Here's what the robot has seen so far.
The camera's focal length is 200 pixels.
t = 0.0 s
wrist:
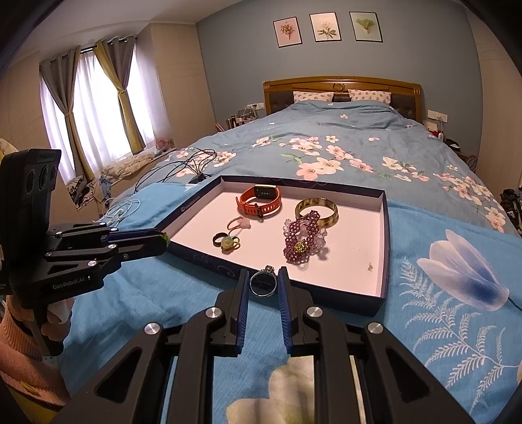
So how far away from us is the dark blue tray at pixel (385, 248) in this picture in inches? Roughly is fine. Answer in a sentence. Measured from the camera, the dark blue tray at pixel (385, 248) is 7 in away.
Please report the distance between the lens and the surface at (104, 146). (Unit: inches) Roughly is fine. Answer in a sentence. Measured from the camera, the surface at (104, 146) is 67 in away.
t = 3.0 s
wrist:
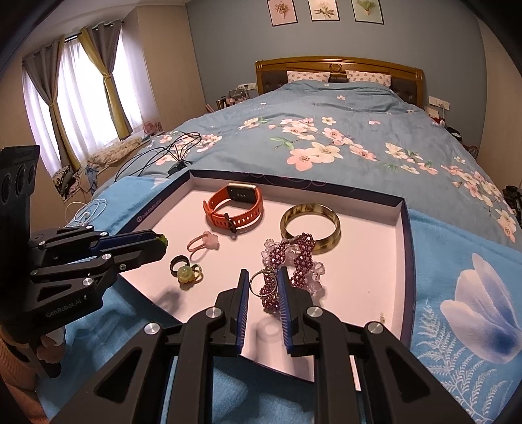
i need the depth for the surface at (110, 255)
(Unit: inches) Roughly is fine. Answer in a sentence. The distance from the camera to the surface at (110, 255) is 4 in.
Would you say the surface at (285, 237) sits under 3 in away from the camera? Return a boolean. false
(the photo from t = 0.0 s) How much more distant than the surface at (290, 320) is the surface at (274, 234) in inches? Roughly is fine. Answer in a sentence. The surface at (274, 234) sits deeper in the scene than the surface at (290, 320), by 7 in.
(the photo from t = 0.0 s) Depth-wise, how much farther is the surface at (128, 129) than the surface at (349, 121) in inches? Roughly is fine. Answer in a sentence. Subtracting the depth of the surface at (349, 121) from that of the surface at (128, 129) gives 24 in.
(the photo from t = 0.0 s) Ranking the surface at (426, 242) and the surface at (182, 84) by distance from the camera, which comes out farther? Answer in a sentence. Depth comparison of the surface at (426, 242) and the surface at (182, 84): the farther is the surface at (182, 84).
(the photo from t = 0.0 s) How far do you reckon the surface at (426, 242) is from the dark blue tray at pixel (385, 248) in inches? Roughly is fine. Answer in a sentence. The actual distance between the surface at (426, 242) and the dark blue tray at pixel (385, 248) is close to 3 in.
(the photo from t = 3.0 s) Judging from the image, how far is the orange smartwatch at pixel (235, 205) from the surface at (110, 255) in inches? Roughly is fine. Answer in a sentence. Taking depth into account, the orange smartwatch at pixel (235, 205) and the surface at (110, 255) are 7 in apart.
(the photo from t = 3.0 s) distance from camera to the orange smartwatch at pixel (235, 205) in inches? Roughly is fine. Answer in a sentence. The camera sees the orange smartwatch at pixel (235, 205) at a depth of 10 in.
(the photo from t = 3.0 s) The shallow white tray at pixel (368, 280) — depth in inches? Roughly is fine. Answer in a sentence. The z-distance from the camera to the shallow white tray at pixel (368, 280) is 6 in.
